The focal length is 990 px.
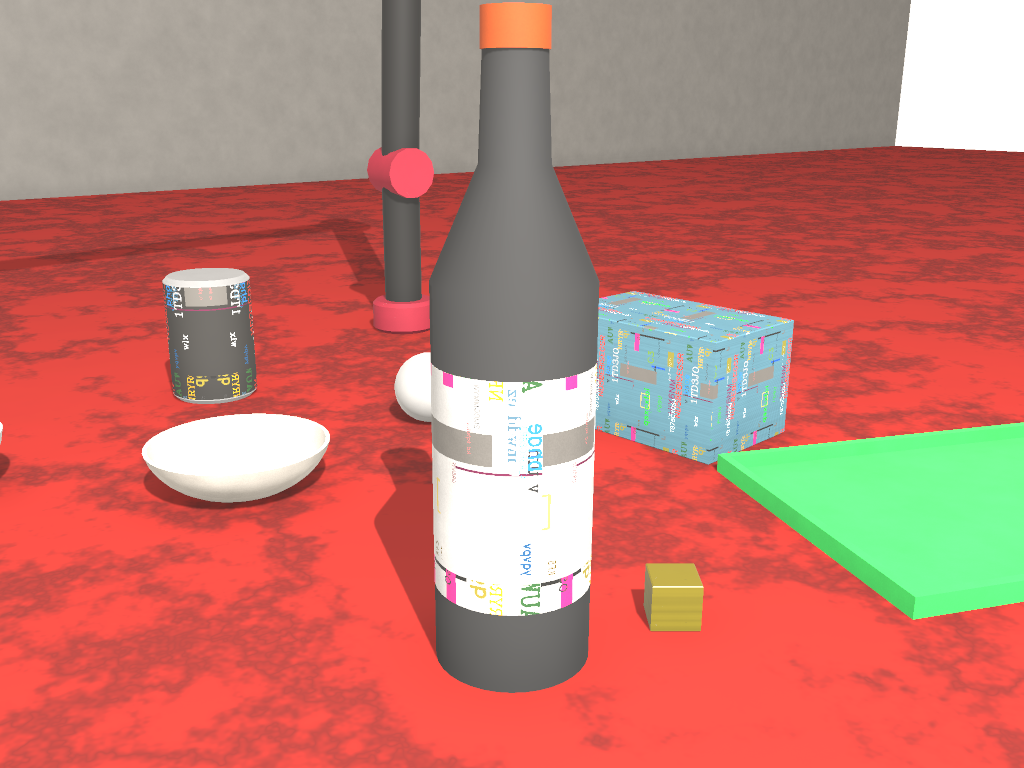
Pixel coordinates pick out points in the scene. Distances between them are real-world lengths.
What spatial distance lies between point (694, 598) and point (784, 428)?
0.349m

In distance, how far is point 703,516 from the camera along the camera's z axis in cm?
65.0

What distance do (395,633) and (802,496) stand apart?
1.020 feet

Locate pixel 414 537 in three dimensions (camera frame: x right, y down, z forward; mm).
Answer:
(-61, 96, 617)

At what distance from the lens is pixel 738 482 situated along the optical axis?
697 millimetres

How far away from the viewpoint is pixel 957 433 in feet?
2.534

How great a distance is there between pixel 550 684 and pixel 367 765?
0.096m

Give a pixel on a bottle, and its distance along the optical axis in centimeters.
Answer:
(513, 389), 41.7 centimeters

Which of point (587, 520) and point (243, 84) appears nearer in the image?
point (587, 520)

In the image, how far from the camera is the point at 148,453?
0.670m

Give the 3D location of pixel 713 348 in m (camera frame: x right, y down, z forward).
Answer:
(0.145, -0.026, 0.714)

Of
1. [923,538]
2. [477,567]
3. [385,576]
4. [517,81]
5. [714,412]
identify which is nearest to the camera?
[517,81]

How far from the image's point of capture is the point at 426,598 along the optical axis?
54.3 cm

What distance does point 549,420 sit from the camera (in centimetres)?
42.4

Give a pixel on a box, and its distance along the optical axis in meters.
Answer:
(690, 374), 0.734 meters

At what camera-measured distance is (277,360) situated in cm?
101.7

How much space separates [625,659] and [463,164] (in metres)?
2.979

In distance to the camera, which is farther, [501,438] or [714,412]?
[714,412]

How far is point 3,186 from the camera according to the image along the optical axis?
2.433 meters
